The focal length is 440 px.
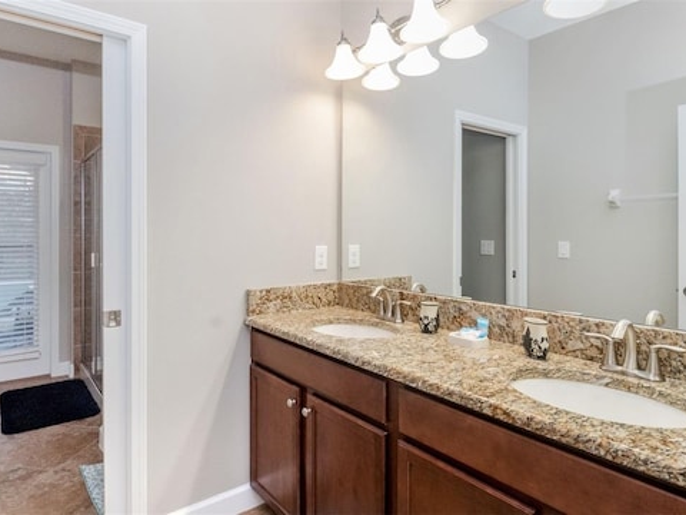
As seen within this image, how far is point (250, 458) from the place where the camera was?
6.52 ft

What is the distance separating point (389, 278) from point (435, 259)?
0.86 ft

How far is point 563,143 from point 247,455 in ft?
5.94

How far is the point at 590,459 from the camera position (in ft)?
2.87

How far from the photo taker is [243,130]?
1.93 m

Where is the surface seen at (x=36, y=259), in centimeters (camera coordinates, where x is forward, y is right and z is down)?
(376, -273, 2)

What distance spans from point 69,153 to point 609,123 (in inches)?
161

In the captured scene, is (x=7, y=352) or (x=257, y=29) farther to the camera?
(x=7, y=352)

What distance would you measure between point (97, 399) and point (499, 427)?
3183 millimetres

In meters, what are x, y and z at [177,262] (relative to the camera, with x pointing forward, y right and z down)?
(1.76, -0.68, 0.02)

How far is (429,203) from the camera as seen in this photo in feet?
6.71

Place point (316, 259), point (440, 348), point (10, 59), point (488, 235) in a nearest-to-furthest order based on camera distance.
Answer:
1. point (440, 348)
2. point (488, 235)
3. point (316, 259)
4. point (10, 59)

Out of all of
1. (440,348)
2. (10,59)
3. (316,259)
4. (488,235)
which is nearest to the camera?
(440,348)

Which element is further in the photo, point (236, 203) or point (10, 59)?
point (10, 59)

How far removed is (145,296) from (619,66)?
1806mm

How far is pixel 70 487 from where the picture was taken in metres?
2.12

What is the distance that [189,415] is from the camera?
1.82m

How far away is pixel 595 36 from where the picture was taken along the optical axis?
1449 millimetres

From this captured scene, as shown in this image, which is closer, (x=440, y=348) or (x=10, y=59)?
(x=440, y=348)

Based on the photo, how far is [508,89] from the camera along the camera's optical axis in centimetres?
169

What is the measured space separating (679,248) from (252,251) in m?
1.52

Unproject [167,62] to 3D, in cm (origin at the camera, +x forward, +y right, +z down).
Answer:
(172, -70, -78)

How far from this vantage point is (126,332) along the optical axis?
1.68 metres
